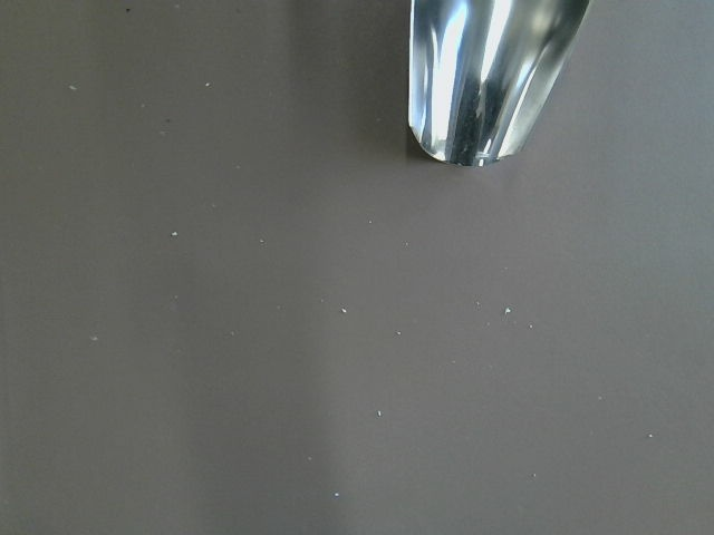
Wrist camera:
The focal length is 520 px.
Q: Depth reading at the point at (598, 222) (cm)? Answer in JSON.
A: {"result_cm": 31.9}
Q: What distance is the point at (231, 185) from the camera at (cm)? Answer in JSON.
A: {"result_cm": 32.3}
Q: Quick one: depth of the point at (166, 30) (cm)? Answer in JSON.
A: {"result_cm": 32.0}
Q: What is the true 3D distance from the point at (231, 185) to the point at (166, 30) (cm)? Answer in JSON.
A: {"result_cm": 10.4}
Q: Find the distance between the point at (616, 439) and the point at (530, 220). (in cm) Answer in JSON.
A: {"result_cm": 14.9}
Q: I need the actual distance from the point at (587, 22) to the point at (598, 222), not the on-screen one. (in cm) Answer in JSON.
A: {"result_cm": 12.2}
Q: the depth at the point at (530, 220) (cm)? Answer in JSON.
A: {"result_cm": 32.0}
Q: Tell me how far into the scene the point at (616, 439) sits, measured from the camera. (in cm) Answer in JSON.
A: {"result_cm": 32.5}
